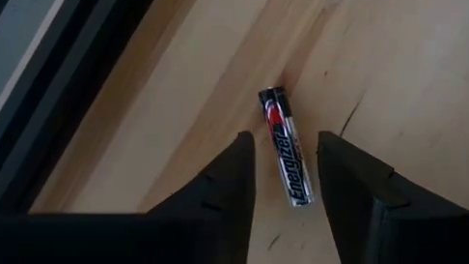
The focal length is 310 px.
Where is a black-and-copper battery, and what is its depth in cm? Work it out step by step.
Location: (272, 96)
Endpoints: (270, 88), (303, 205)
Size in the image = √((303 − 270)² + (205 − 88)²) = 122 px
True size ≈ 4.3 cm
Depth = focal length × true size / size in the image = 310 × 4.3 / 122 = 10.9 cm
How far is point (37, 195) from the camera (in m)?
0.132
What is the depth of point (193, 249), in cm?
4.1
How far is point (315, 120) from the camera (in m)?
0.116
